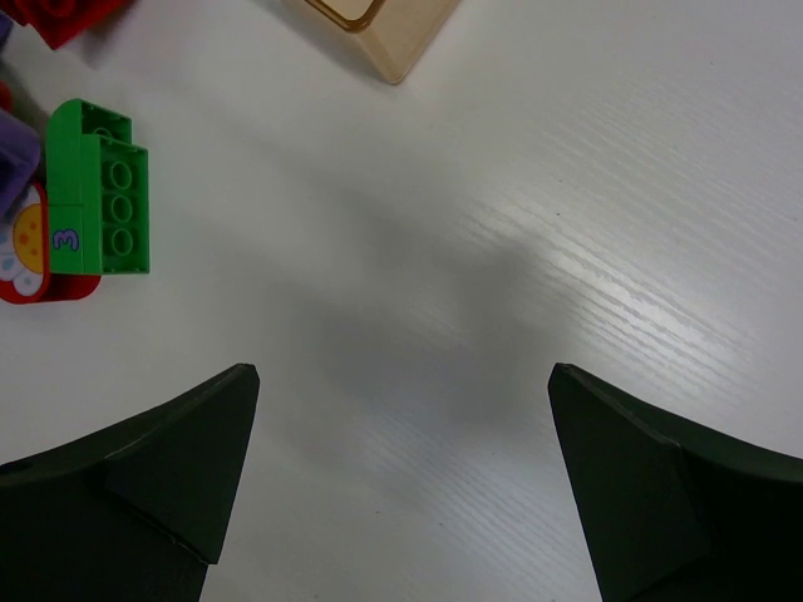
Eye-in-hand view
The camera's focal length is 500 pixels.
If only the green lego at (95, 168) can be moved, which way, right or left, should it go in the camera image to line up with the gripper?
right
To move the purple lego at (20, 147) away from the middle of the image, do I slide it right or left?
left
